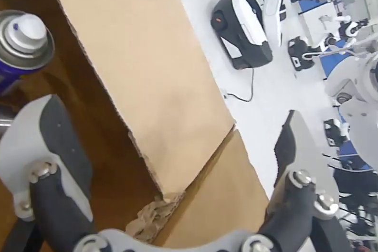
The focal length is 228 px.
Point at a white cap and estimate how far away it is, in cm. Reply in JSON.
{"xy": [27, 31], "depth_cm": 16.4}
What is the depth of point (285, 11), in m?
1.889
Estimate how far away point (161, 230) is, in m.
0.151
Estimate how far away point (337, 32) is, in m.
4.184
